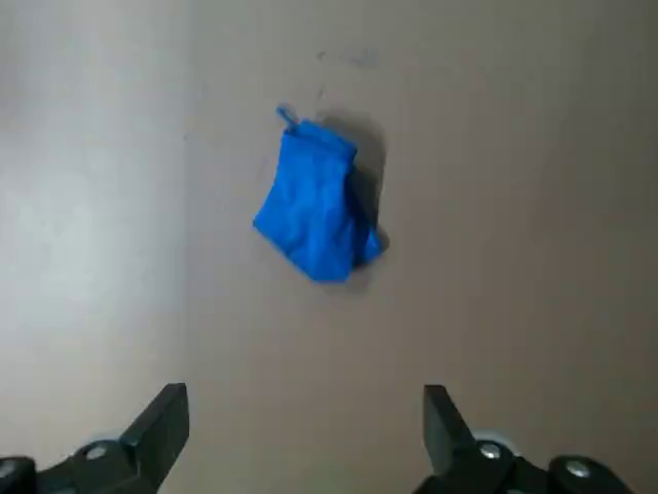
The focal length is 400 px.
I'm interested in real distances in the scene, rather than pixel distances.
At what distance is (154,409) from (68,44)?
427 mm

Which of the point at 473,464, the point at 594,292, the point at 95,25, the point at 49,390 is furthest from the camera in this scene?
the point at 49,390

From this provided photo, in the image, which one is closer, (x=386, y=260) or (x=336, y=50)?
(x=336, y=50)

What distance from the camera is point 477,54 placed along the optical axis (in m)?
0.399

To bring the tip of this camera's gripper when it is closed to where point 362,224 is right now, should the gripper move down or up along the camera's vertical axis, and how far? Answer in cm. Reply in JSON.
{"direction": "up", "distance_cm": 8.0}

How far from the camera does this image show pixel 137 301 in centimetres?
46.5

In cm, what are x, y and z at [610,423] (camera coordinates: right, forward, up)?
(36.0, 50.9, -22.5)

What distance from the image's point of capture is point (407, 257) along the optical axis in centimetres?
45.3

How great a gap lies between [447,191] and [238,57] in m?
0.260

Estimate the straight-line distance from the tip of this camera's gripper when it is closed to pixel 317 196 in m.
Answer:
0.259

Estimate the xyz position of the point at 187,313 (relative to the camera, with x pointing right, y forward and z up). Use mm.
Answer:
(-168, 469, -76)

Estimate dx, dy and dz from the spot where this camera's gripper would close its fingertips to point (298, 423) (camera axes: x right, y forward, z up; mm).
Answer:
(-32, 352, -169)

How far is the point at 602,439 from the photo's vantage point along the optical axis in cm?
51.5

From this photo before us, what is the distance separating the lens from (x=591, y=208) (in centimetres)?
43.9

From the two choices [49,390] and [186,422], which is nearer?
[186,422]

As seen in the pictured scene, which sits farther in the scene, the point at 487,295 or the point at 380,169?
the point at 487,295

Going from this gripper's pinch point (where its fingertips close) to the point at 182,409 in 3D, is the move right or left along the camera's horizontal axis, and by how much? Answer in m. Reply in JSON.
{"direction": "left", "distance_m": 0.043}

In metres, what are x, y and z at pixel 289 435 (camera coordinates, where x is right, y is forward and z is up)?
(-0.053, 0.512, -0.242)

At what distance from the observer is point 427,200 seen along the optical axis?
1.431 feet

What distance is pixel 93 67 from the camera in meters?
0.401

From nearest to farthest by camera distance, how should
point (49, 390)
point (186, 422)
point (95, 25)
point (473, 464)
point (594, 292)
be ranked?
point (473, 464) → point (186, 422) → point (95, 25) → point (594, 292) → point (49, 390)

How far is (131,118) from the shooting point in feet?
1.357

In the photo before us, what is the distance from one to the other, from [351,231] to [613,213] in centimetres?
29.7

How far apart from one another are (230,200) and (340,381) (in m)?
0.255

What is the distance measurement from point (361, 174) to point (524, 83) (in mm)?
191

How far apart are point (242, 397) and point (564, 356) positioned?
40.2 cm

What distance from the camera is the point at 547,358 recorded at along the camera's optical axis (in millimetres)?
485
